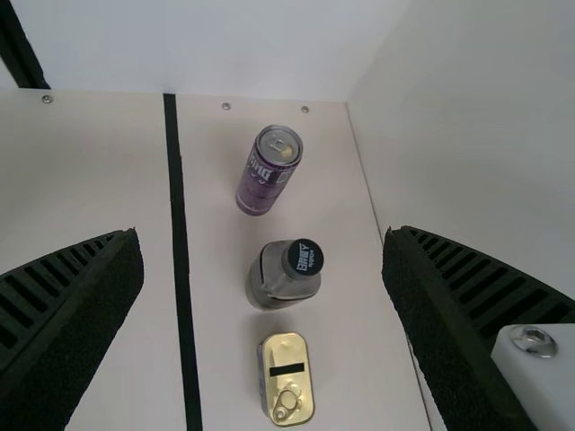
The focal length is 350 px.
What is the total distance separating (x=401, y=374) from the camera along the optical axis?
1.640ft

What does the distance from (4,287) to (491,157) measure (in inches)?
16.85

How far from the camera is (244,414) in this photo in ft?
1.396

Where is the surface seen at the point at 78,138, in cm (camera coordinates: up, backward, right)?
(10.8, -49.3, -29.5)

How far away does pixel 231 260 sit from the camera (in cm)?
49.1

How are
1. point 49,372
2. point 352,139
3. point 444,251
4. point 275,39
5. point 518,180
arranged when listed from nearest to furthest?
1. point 49,372
2. point 444,251
3. point 518,180
4. point 275,39
5. point 352,139

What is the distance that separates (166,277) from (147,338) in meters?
0.077

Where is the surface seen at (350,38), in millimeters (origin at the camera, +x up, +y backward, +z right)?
(263, -522, 93)

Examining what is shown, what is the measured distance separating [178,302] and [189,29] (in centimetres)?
35.6

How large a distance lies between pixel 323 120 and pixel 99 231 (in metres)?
0.404

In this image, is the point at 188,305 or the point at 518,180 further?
the point at 188,305

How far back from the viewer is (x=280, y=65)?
1.800 ft

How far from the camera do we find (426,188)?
0.482 m

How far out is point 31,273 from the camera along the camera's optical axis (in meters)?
0.084

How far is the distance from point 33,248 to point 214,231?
22.0 centimetres

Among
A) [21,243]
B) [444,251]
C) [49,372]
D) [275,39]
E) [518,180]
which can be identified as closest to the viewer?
[49,372]

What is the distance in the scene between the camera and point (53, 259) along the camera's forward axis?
89 mm

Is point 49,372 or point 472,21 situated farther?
point 472,21

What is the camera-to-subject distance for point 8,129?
0.471 meters

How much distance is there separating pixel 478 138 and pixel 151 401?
48.1 centimetres

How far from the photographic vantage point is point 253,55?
0.520 meters

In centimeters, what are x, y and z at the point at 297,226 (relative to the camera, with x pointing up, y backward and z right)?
(-1.8, -54.0, 1.5)
